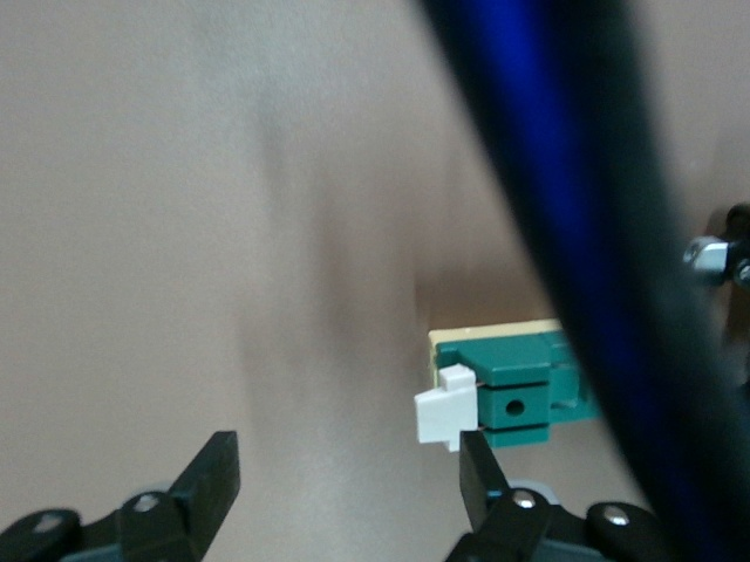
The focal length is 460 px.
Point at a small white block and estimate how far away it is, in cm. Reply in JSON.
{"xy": [447, 409], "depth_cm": 19.7}
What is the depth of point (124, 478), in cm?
25.2
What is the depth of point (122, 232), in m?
0.218
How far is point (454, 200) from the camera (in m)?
0.221
